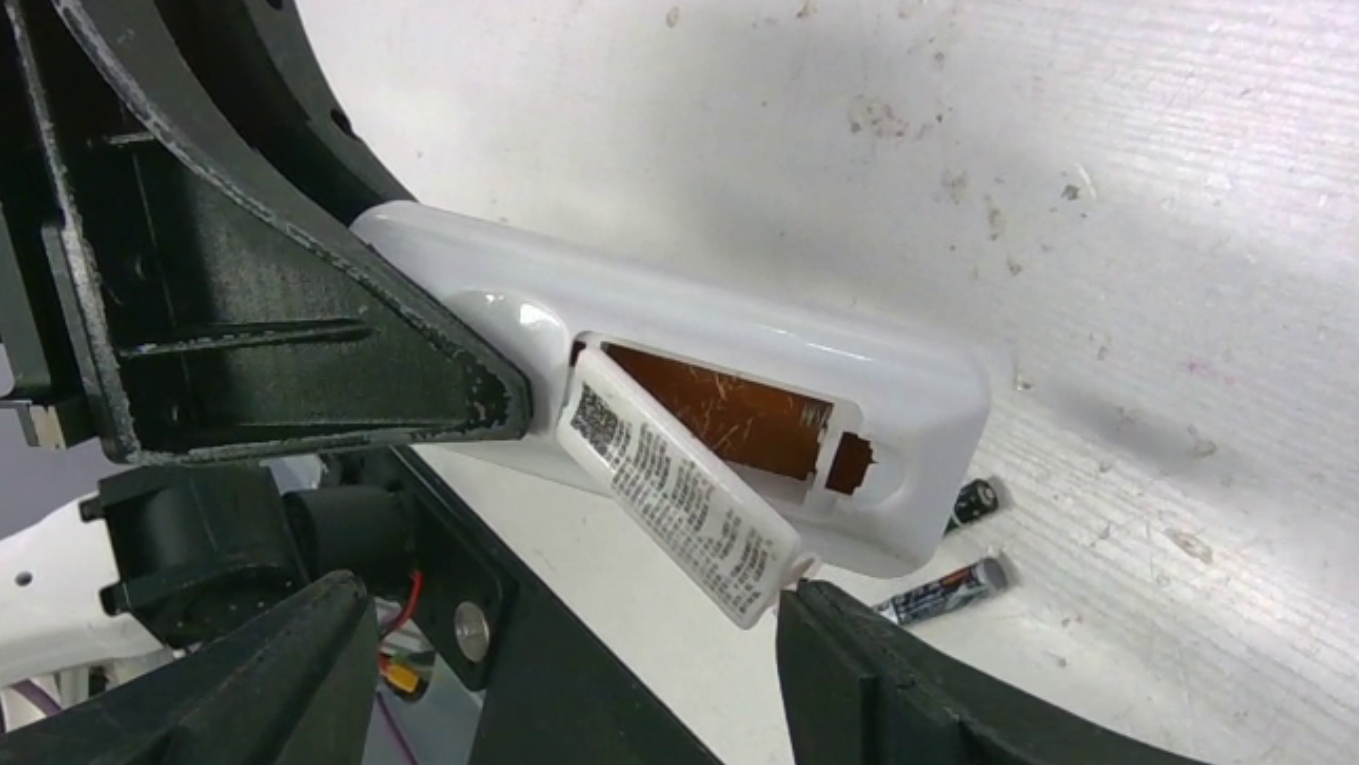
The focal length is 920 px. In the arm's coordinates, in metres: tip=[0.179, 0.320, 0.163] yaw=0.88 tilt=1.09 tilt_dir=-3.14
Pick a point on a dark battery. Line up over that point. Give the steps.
Dark battery: pixel (970, 584)
Spot straight below the gripper: (1028, 501)
Offset right in the picture: about -0.011 m
Offset up in the picture: about -0.023 m
Picture right, in the arm's axes = (cos(yaw), sin(yaw)) = (cos(0.88), sin(0.88)) = (0.637, 0.771)
Picture up, in the arm's axes = (-sin(yaw), cos(yaw)) = (-0.771, 0.637)
Move = offset right * picture right + offset up * picture up = -0.011 * (0.637, 0.771) + (-0.023) * (-0.771, 0.637) = (0.011, -0.023) m
Target = tip + move = (0.179, 0.320) + (0.011, -0.023) = (0.190, 0.297) m
Distance to move = sqrt(0.011^2 + (-0.023)^2) = 0.025 m
Lined up before the move (within 0.02 m)? 0.025 >= 0.02, so no
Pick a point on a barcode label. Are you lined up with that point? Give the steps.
Barcode label: pixel (715, 525)
Spot straight below the gripper: (1028, 501)
Offset right in the picture: about 0.011 m, ignoring height (the point only appears left of the landing spot because of the viewpoint)
Offset up in the picture: about 0.010 m, ignoring height (the point only appears below the landing spot because of the viewpoint)
Picture right, in the arm's axes = (cos(yaw), sin(yaw)) = (cos(0.88), sin(0.88)) = (0.637, 0.771)
Picture up, in the arm's axes = (-sin(yaw), cos(yaw)) = (-0.771, 0.637)
Move = offset right * picture right + offset up * picture up = 0.011 * (0.637, 0.771) + 0.010 * (-0.771, 0.637) = (-0.001, 0.015) m
Target = tip + move = (0.179, 0.320) + (-0.001, 0.015) = (0.178, 0.335) m
Distance to move = sqrt((-0.001)^2 + 0.015^2) = 0.015 m
Lined up (within 0.02 m)? 0.015 < 0.02, so yes
